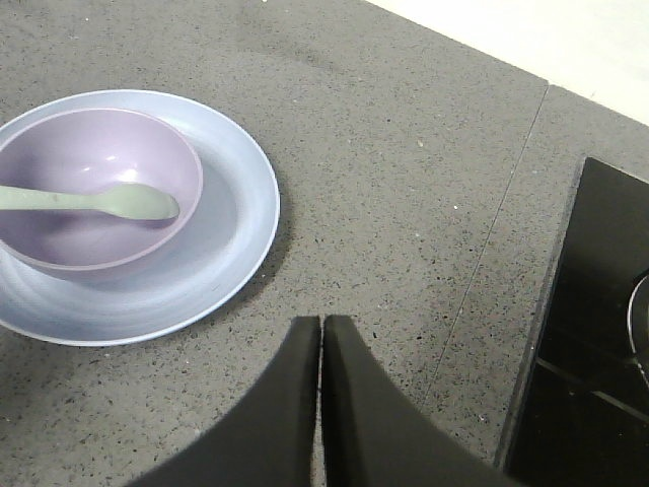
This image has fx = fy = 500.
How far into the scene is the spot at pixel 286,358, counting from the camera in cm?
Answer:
9.4
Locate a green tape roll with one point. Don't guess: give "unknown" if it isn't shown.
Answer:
unknown
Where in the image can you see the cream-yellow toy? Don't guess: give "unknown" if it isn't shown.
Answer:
unknown
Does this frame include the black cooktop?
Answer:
Yes
